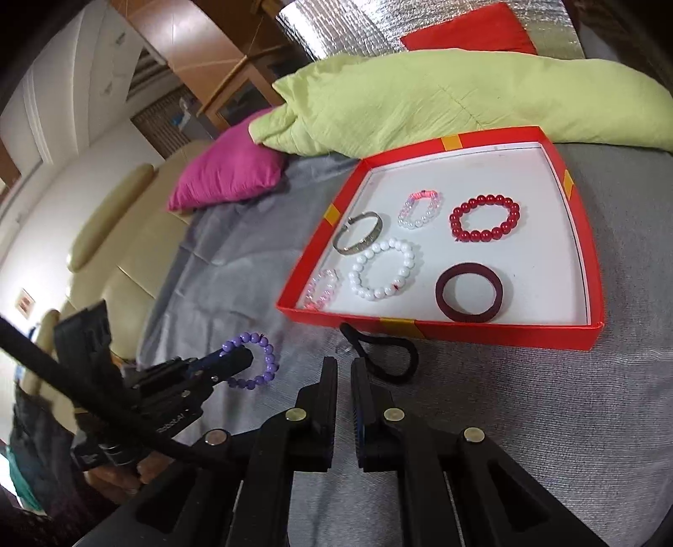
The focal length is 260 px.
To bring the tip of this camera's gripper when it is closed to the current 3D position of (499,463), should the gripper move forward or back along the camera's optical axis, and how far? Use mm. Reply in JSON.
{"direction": "back", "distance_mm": 77}

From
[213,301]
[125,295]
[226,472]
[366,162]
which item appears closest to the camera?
[226,472]

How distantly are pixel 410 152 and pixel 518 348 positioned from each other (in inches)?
11.71

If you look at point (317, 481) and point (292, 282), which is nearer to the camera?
point (317, 481)

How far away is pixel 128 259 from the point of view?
607 millimetres

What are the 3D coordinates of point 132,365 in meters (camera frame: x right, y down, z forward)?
(-0.605, 0.198, 0.551)

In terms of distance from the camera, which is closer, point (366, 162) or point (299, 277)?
point (299, 277)

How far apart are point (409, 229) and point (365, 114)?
0.242 meters

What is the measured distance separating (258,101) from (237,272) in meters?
0.805

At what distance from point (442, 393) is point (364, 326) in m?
0.078

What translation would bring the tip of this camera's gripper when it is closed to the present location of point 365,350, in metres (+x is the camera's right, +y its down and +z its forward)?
(0.018, 0.005, 0.067)

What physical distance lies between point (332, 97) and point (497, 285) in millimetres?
402

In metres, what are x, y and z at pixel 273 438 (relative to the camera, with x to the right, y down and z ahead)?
(-0.020, 0.043, 0.068)

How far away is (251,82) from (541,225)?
1036mm

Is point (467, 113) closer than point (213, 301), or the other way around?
point (467, 113)

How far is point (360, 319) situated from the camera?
183 millimetres

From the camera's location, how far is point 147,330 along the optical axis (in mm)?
564

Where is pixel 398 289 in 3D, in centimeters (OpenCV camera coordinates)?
(4.8, -0.6, 21.0)

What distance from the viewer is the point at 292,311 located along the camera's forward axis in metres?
0.237

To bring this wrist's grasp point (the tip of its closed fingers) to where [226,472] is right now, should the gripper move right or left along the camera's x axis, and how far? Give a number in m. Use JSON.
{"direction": "left", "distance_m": 0.034}

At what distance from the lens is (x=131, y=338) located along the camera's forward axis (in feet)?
1.960

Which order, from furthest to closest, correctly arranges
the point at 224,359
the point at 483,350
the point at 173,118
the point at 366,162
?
1. the point at 173,118
2. the point at 366,162
3. the point at 224,359
4. the point at 483,350

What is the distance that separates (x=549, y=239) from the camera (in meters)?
0.150

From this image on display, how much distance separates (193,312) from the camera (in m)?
0.466

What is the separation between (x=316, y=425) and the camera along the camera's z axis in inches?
3.09

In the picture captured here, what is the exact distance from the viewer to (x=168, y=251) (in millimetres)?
655

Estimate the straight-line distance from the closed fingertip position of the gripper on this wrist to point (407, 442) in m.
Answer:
0.067
